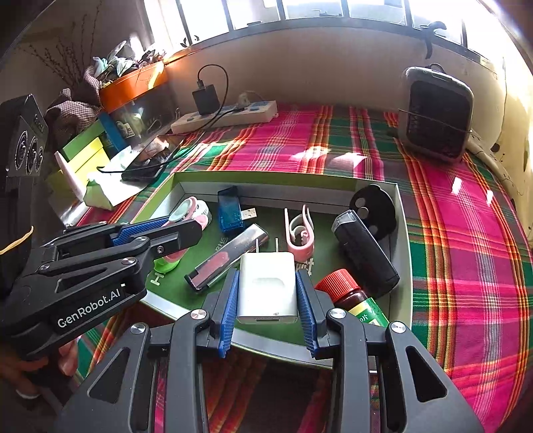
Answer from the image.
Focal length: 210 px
Input: Does the width of the white charger fall short of 50 mm?
Output: yes
Input: quick depth q: does the white charger need to go farther from the cam or closer to the cam to get to the silver lighter?
Output: farther
